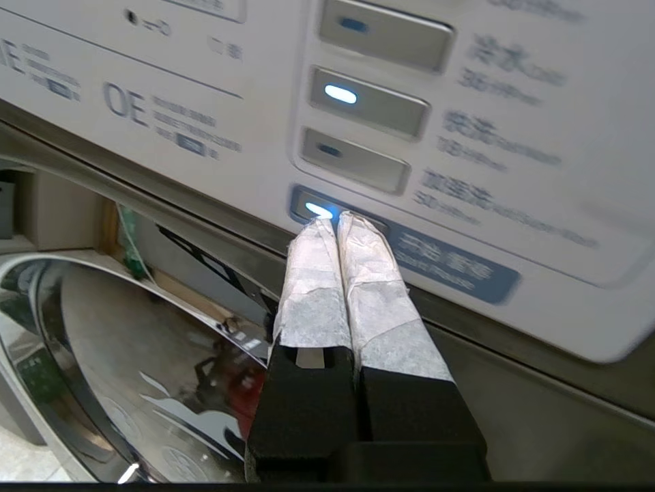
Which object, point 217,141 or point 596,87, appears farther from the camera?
point 217,141

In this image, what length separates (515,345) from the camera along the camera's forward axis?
145 millimetres

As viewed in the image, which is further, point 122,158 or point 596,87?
point 122,158

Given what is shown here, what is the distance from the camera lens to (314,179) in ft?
0.465

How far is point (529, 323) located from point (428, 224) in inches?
1.78

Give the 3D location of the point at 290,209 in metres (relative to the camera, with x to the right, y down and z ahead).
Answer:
(-0.013, -0.012, 0.148)

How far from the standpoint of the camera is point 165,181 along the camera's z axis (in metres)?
0.162

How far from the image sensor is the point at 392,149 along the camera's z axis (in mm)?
128

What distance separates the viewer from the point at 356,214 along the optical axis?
140 mm

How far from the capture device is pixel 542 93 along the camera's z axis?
0.106 m

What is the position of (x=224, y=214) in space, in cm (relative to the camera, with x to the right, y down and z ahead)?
(-3.7, -1.2, 15.7)

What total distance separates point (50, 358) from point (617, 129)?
0.507 meters

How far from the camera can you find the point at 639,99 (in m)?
0.099

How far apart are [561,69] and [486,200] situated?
37 millimetres

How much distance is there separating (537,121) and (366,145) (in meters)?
0.045

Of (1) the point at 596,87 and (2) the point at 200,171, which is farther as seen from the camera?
(2) the point at 200,171

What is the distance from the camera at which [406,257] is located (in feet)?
0.478

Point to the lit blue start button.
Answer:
(320,210)
